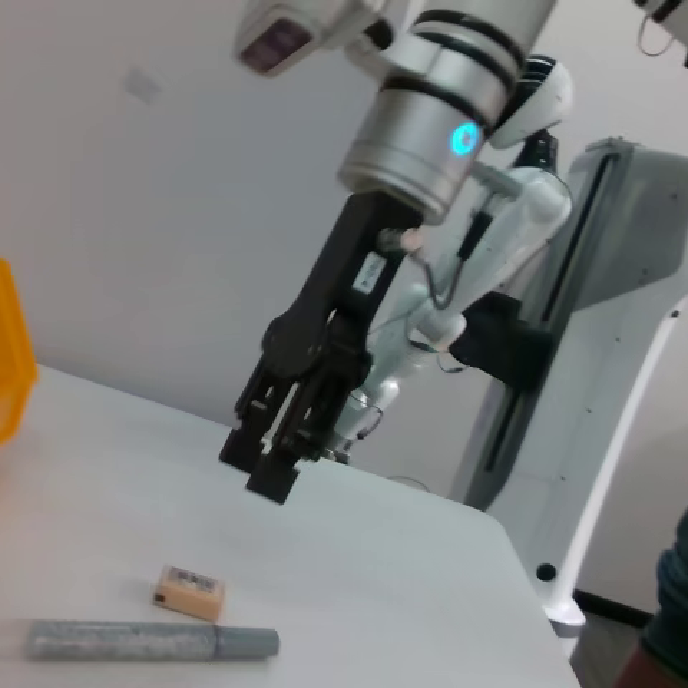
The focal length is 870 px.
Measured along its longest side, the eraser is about 3 centimetres.
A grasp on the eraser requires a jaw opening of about 2 centimetres.
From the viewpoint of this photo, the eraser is 41 centimetres away.
